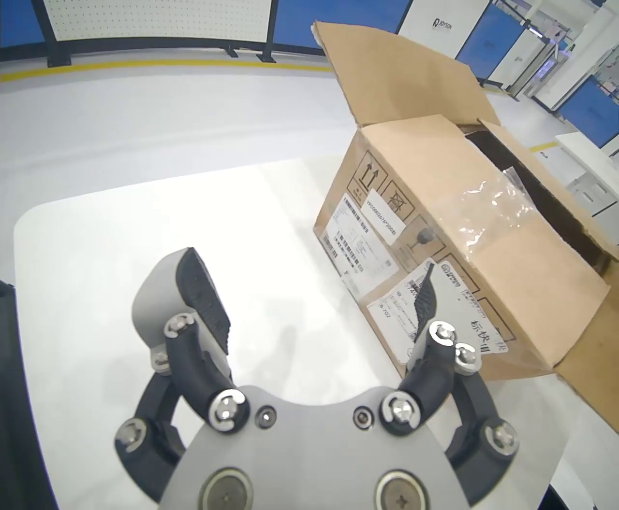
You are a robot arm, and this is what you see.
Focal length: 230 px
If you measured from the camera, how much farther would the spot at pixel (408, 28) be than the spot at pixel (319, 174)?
1992 mm

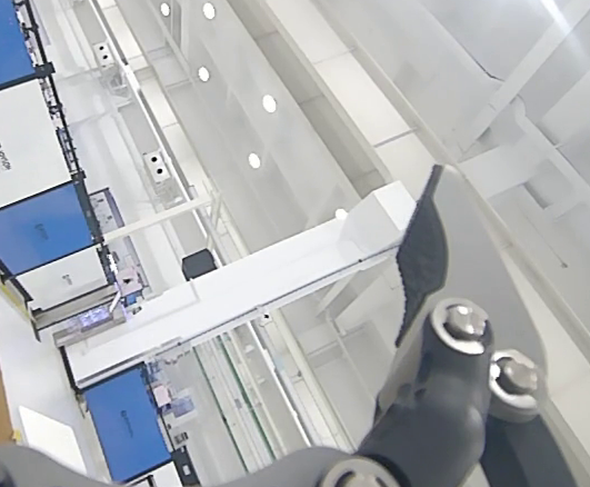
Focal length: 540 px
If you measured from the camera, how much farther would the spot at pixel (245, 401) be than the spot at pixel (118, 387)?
1555 mm

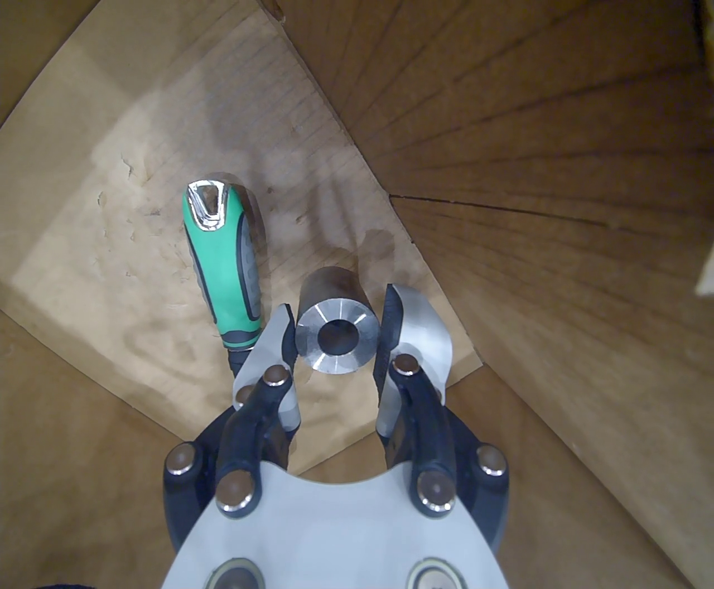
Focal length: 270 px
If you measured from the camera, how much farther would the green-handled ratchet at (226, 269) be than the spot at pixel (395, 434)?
47 mm

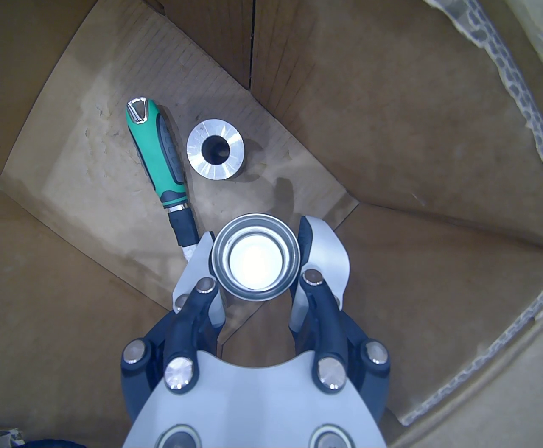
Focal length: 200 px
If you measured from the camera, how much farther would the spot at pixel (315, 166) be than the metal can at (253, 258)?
105 mm

